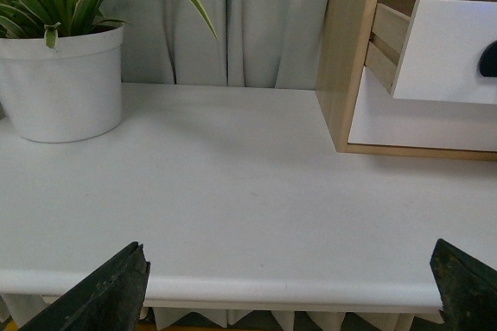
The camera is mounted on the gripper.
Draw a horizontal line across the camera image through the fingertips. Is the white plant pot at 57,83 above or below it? above
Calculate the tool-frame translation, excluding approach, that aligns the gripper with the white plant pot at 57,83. left 24.0 centimeters / down 3.0 centimeters
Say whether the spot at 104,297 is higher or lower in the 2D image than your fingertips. lower
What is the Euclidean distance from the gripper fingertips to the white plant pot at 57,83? 41.4 centimeters
